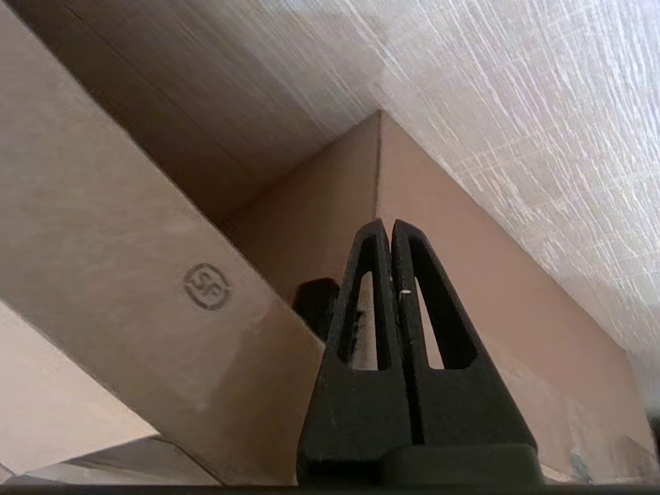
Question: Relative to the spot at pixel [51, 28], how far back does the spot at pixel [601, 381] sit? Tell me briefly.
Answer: Roughly 83 mm.

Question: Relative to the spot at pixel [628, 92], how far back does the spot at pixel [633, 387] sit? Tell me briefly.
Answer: Roughly 147 mm.

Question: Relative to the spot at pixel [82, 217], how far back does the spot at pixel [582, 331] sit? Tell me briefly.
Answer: Roughly 199 mm.

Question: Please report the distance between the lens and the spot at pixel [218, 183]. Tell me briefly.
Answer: About 256 mm from the camera.

